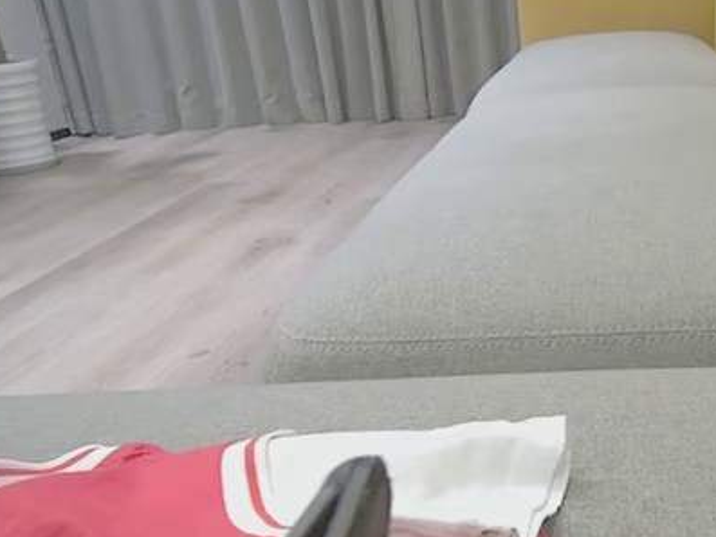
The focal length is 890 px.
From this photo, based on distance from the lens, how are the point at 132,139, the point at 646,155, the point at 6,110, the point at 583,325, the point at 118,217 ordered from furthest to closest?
the point at 132,139, the point at 6,110, the point at 118,217, the point at 646,155, the point at 583,325

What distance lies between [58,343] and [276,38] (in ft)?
7.720

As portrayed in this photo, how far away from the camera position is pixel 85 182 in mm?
3140

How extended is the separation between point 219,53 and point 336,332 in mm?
3397

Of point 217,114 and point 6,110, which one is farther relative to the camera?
point 217,114

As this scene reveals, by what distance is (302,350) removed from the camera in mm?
655

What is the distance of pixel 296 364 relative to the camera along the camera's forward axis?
65.1cm

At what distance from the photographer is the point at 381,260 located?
2.398 feet

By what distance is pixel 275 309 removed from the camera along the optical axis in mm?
1726

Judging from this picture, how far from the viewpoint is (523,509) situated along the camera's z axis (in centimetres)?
29.2

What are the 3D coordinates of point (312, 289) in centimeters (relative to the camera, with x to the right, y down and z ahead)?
(-3.3, 1.7, 72.0)

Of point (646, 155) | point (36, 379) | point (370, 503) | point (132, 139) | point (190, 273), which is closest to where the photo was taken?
point (370, 503)

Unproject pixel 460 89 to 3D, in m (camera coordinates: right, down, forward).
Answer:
(0.416, -0.706, 3.665)

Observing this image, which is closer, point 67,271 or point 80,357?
point 80,357

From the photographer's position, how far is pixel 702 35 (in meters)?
2.520

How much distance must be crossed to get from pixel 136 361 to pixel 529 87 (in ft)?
2.864

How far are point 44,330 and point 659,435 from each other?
5.249 feet

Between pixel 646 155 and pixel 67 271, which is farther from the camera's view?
pixel 67 271

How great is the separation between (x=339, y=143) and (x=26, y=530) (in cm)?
309.3

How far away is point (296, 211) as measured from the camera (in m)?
2.444

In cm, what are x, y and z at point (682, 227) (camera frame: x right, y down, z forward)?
(25.5, -3.6, 68.4)

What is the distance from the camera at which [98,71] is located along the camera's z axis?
4037mm

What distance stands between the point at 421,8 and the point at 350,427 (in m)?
3.400
